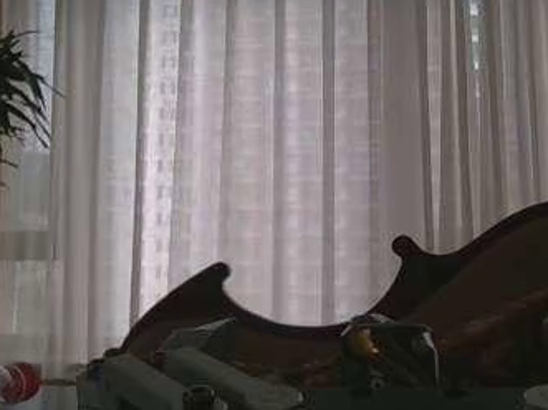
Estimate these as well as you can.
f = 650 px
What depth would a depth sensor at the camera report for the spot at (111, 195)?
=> roughly 2.63 metres
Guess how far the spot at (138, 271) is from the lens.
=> roughly 2.57 metres
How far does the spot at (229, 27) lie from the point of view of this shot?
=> roughly 2.55 metres
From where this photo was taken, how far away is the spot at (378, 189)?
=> roughly 2.37 metres
